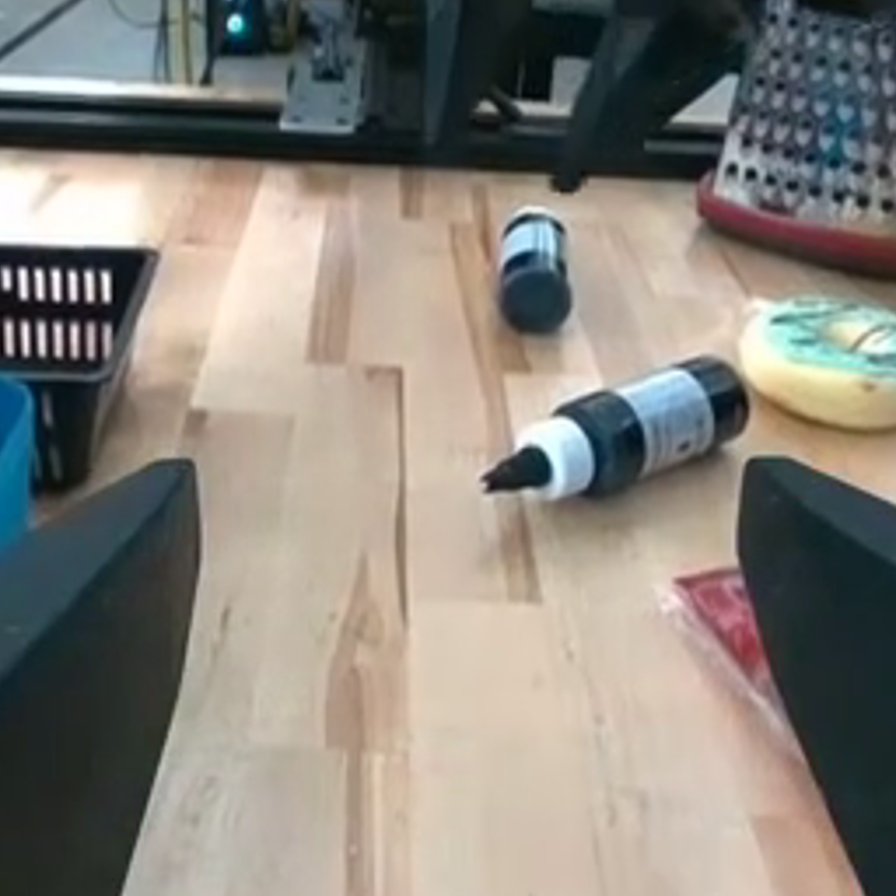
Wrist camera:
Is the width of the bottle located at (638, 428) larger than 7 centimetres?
No.
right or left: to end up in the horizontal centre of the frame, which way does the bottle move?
left
